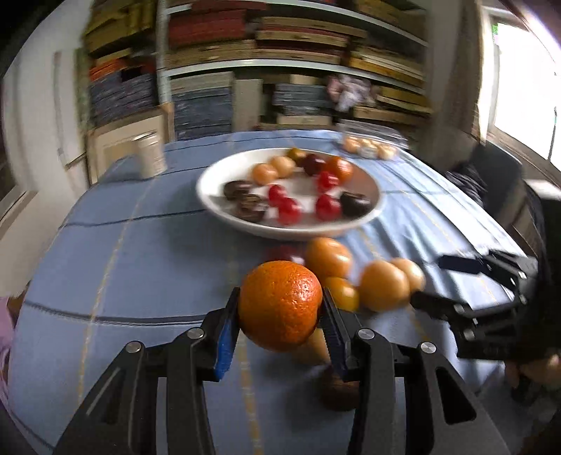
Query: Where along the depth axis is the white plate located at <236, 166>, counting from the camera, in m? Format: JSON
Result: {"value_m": 0.342}
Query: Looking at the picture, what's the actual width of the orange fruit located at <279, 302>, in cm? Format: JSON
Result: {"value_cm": 3.7}
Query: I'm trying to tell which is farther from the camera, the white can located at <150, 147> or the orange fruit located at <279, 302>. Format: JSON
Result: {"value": "white can"}
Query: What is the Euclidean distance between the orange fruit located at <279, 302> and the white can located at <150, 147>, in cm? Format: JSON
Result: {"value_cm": 40.2}
